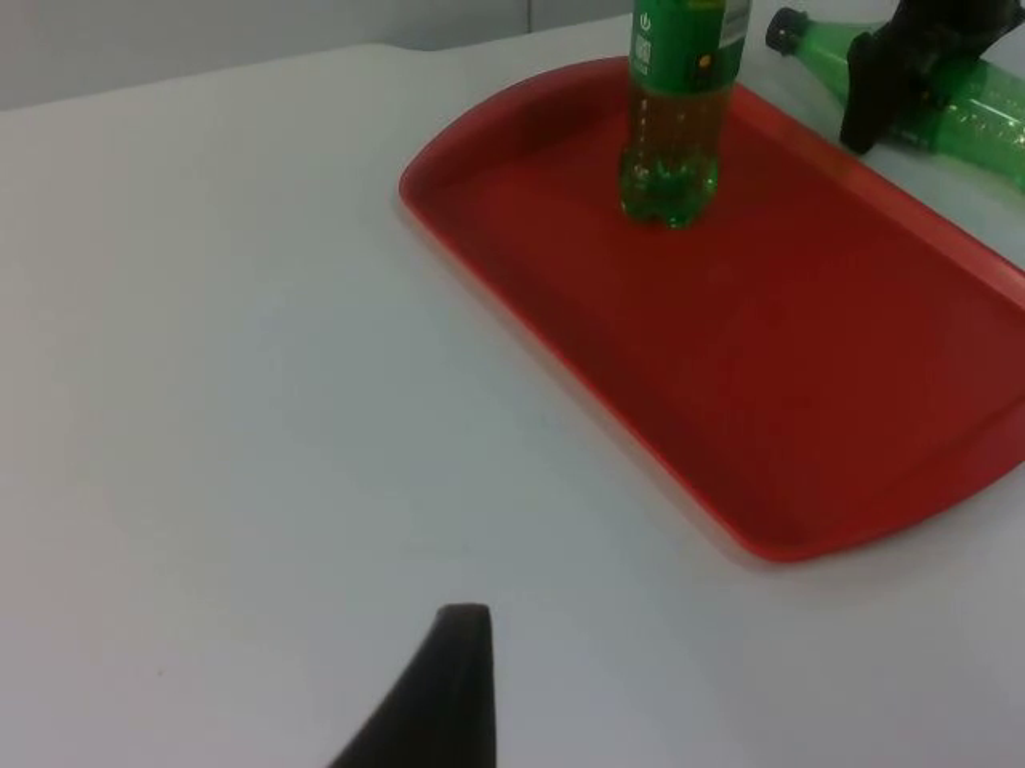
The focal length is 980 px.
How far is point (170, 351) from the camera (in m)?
0.535
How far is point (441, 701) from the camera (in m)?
0.090
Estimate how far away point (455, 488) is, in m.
0.477
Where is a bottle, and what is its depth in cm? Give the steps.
Pixel: (689, 40)
Edges: (630, 106), (724, 114)
Span in pixels = √((724 − 630)² + (114 − 106)²) = 94 px
True span ≈ 5.3 cm
Depth = focal length × true span / span in pixels = 980 × 5.3 / 94 = 55.3 cm
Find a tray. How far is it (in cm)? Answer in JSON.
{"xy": [812, 348], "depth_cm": 54.0}
